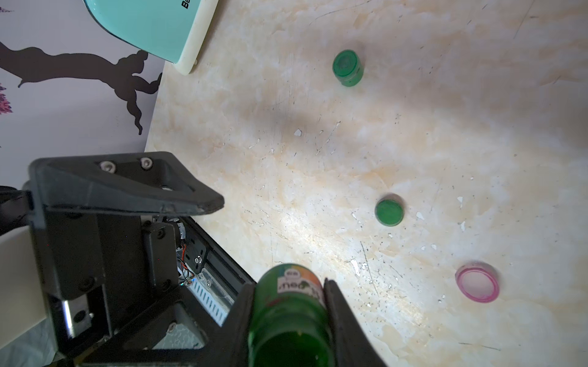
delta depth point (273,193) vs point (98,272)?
roughly 0.238 m
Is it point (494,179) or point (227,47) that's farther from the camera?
point (227,47)
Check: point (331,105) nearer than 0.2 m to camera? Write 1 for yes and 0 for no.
0
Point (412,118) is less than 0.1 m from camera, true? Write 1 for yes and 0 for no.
0
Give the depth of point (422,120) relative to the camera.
roughly 0.249 m
